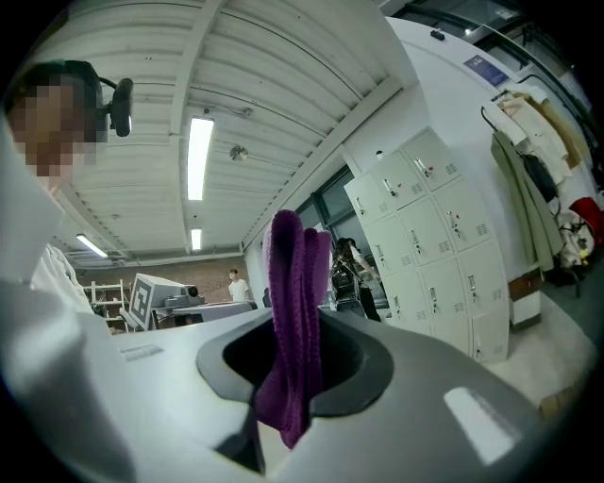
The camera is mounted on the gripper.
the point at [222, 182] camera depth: 2.09 m
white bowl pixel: can't see any white bowl
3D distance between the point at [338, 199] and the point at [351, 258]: 1.24 m
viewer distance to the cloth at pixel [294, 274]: 0.08 m
